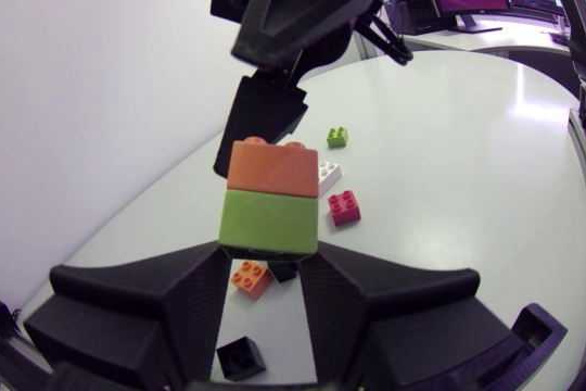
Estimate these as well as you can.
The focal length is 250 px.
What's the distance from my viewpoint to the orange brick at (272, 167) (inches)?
The orange brick at (272, 167) sits about 3.5 inches away.

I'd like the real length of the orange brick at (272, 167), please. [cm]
around 3.2 centimetres

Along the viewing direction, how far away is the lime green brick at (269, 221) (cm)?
8.3 centimetres.

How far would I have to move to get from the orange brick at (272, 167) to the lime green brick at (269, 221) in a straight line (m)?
About 0.019 metres apart.

